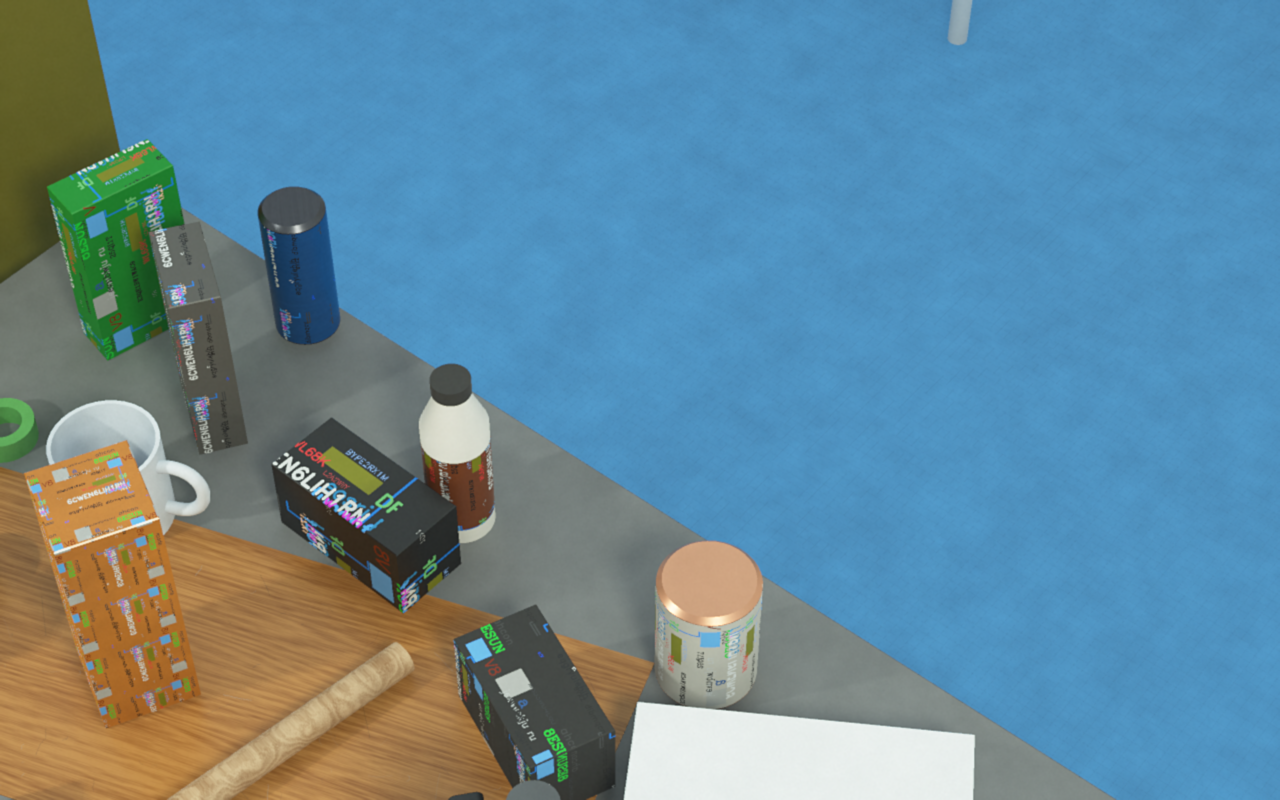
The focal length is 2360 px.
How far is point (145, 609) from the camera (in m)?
1.604
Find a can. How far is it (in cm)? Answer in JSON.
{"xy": [299, 264], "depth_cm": 185.3}
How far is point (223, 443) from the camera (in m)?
1.847
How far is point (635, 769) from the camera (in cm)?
158.3
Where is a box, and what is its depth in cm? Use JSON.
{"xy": [115, 582], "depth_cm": 157.2}
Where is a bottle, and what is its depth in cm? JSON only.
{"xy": [458, 450], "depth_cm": 171.1}
